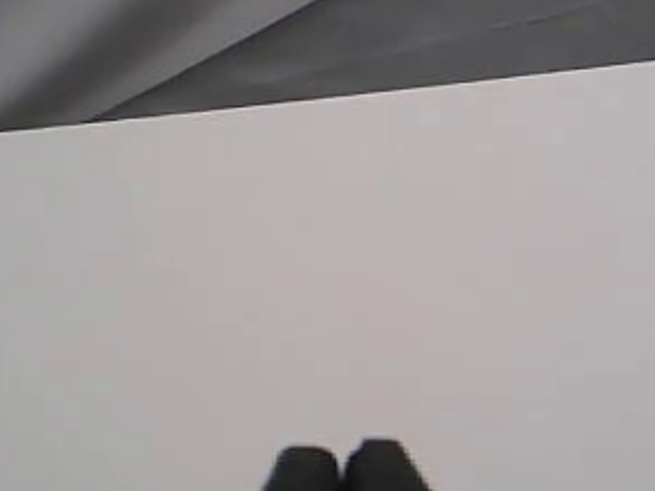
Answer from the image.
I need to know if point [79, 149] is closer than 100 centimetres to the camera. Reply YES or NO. YES
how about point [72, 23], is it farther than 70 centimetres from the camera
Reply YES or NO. YES
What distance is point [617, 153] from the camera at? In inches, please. ~21.2 inches
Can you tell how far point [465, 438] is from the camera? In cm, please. ~38.6 centimetres
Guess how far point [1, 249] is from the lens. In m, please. ~0.541 metres
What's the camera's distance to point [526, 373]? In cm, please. ~41.1 centimetres
